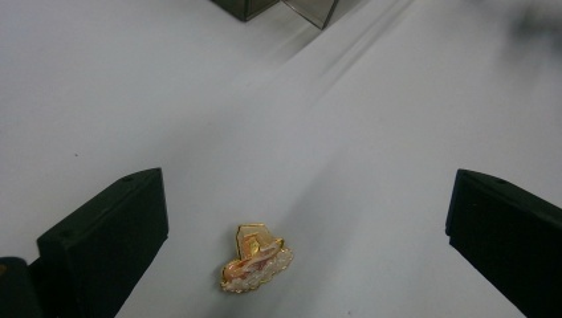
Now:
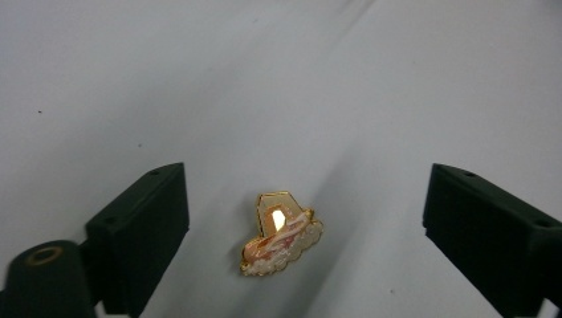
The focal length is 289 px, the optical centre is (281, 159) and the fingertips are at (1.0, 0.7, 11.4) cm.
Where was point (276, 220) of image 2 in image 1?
[251, 247]
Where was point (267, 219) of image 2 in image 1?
[244, 245]
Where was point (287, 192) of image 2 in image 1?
[262, 223]
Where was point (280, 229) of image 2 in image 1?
[254, 254]
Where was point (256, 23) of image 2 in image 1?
[249, 86]
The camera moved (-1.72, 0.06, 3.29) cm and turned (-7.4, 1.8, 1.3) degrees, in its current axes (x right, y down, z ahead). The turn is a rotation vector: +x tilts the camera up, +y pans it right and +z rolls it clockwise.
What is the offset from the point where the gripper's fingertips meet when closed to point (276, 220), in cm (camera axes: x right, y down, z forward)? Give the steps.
In image 1: (251, 247)
Lens distortion: small
With the camera's turn undone = (251, 247) rotated by (7.4, -1.8, -1.3) degrees = (244, 209)
Parallax in x = 244 - 276 = -32 px
Pixels from centre = 244 - 281 = -37 px
Depth = (focal length * move right - pixels from centre * move ahead) / parallax = (289 * (-1.72) - (-37) * 3.29) / (-32) = (-497.08 - (-121.73)) / (-32) = -375.35 / (-32) = 11.7 cm
Right of the camera = (x - centre x) * depth / focal length = (276 - 281) * 11.7 / 289 = -0.2 cm
Down from the camera = (y - centre y) * depth / focal length = (220 - 159) * 11.7 / 289 = 2.5 cm
From the fingertips = (right, down, depth) - fingertips = (-0.2, 2.5, 11.7) - (1.0, 0.7, 11.4) = (-1.2, 1.8, 0.3) cm
Between the fingers? maybe
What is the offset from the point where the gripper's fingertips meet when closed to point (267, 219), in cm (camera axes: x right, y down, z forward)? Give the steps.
In image 1: (244, 245)
Lens distortion: small
With the camera's turn undone = (244, 245) rotated by (7.4, -1.8, -1.3) degrees = (237, 207)
Parallax in x = 237 - 267 = -30 px
Pixels from centre = 237 - 281 = -44 px
Depth = (focal length * move right - pixels from centre * move ahead) / parallax = (289 * (-1.72) - (-44) * 3.29) / (-30) = (-497.08 - (-144.76)) / (-30) = -352.32 / (-30) = 11.7 cm
Right of the camera = (x - centre x) * depth / focal length = (267 - 281) * 11.7 / 289 = -0.6 cm
Down from the camera = (y - centre y) * depth / focal length = (219 - 159) * 11.7 / 289 = 2.4 cm
From the fingertips = (right, down, depth) - fingertips = (-0.6, 2.4, 11.7) - (1.0, 0.7, 11.4) = (-1.6, 1.7, 0.3) cm
Between the fingers? maybe
